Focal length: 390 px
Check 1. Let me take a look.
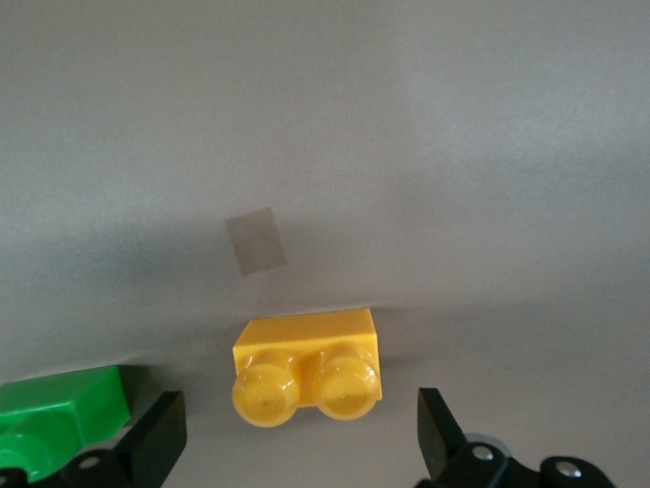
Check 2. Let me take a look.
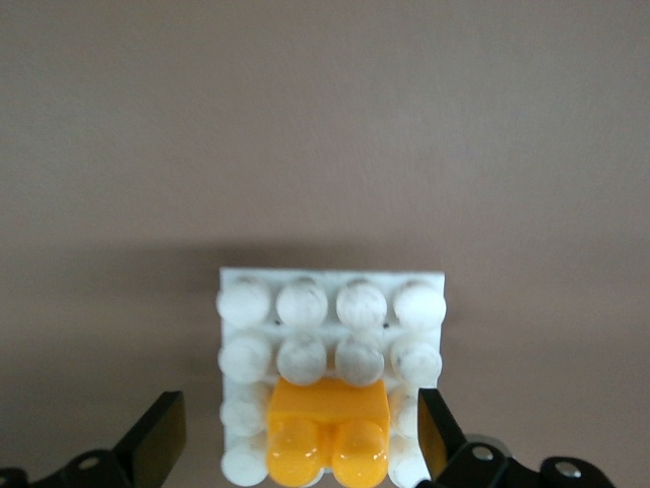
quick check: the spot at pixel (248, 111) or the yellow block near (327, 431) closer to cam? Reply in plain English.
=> Between the spot at pixel (248, 111) and the yellow block near (327, 431), the one that comes first in depth is the yellow block near (327, 431).
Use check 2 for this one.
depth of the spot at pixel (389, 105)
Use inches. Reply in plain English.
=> The camera's distance to the spot at pixel (389, 105) comes out to 8.2 inches.
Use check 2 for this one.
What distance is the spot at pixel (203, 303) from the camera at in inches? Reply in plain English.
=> The picture puts the spot at pixel (203, 303) at a depth of 8.9 inches.
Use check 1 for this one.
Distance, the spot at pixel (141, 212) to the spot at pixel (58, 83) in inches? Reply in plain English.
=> Measured point to point, the spot at pixel (141, 212) and the spot at pixel (58, 83) are 2.8 inches apart.
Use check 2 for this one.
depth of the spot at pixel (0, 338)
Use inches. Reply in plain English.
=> The picture puts the spot at pixel (0, 338) at a depth of 9.0 inches.
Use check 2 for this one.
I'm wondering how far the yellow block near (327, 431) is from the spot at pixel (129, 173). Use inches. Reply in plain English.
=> As the crow flies, the spot at pixel (129, 173) to the yellow block near (327, 431) is 6.6 inches.
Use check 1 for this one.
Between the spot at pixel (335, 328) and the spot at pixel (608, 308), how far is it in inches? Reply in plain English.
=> From the spot at pixel (608, 308) to the spot at pixel (335, 328) it is 5.6 inches.
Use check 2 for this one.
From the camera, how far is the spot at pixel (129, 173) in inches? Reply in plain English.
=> The estimated depth of the spot at pixel (129, 173) from the camera is 8.4 inches.
